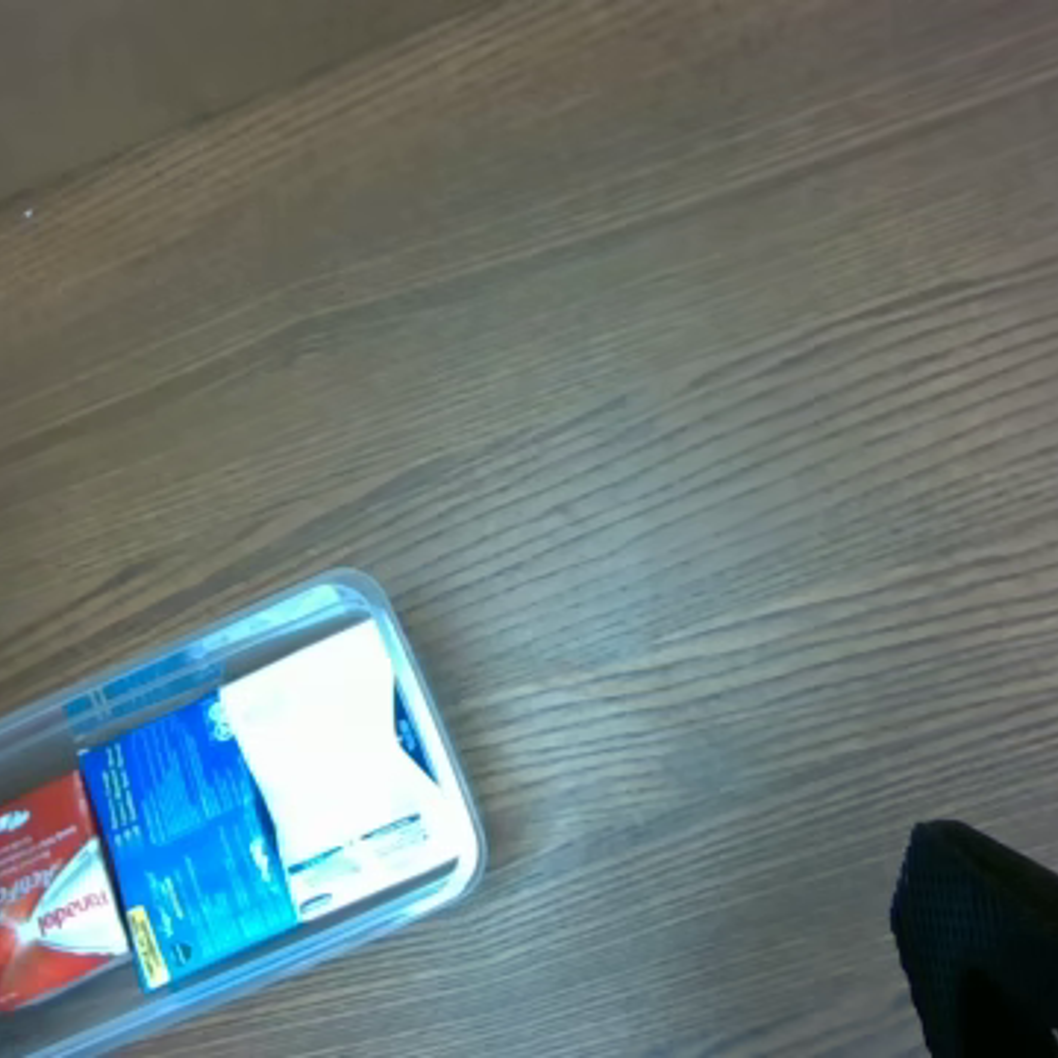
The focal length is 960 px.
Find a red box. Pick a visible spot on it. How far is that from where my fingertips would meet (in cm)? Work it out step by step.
Where the fingertips would meet: at (427, 875), depth ≈ 9.5 cm
Red box: at (57, 941), depth ≈ 43.4 cm
Forward = object depth − fingertip depth = 43.4 − 9.5 = 33.9 cm
Right of the fingertips ≈ -17.0 cm
Down from the fingertips ≈ 15.6 cm
Total distance = √(forward² + right² + down²) = √(33.9² + (-17.0)² + 15.6²) = 41.0 cm
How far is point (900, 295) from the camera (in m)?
0.454
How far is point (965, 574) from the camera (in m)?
0.419
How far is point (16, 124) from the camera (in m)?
0.536
